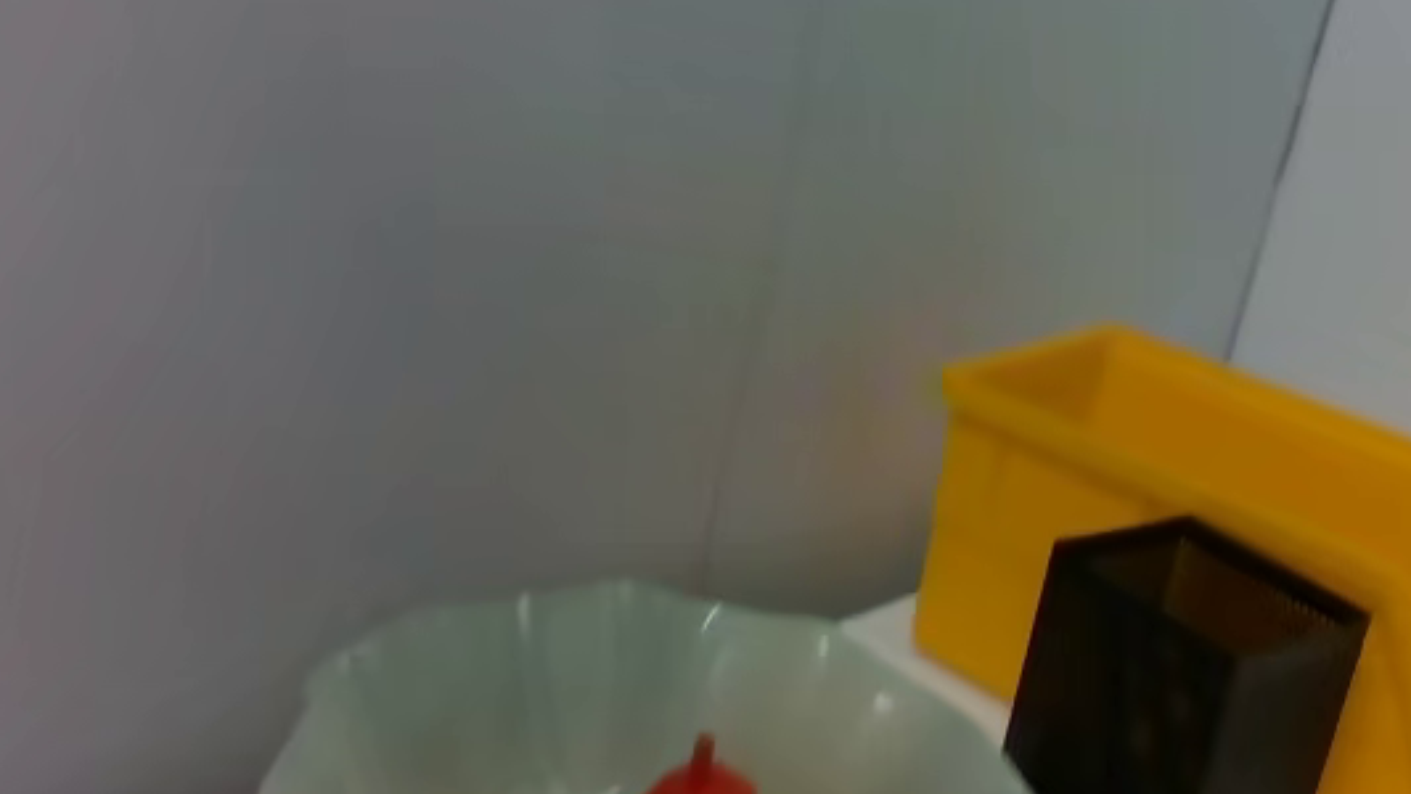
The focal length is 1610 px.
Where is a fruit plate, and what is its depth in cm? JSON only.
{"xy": [456, 713], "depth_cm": 48.5}
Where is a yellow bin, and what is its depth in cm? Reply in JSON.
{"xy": [1250, 475], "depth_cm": 66.5}
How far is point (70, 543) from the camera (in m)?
0.44
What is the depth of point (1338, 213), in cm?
88.2
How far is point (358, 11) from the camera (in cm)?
44.9
